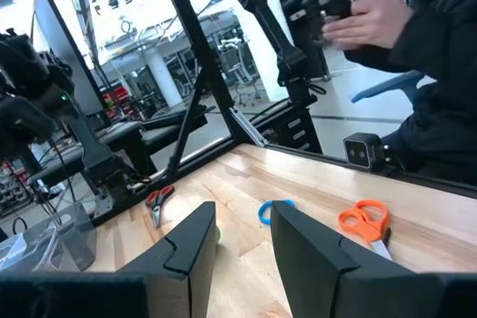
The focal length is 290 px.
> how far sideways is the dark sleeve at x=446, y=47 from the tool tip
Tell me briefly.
29.0 centimetres to the right or so.
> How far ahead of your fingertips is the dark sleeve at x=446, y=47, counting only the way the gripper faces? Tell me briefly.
30.7 centimetres ahead.
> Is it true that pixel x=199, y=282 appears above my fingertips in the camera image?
No.
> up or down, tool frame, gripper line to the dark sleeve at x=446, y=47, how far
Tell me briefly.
The dark sleeve at x=446, y=47 is 7.0 centimetres up.
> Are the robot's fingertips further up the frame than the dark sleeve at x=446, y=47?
No.
